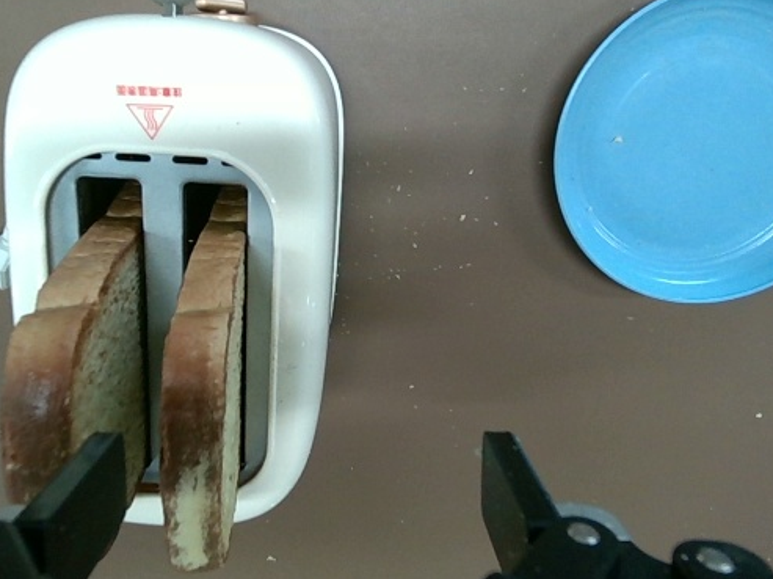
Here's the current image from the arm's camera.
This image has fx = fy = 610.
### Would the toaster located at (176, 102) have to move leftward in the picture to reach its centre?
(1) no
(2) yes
(1) no

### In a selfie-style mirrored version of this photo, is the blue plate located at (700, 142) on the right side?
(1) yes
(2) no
(2) no

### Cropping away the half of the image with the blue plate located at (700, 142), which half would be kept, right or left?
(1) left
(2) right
(1) left

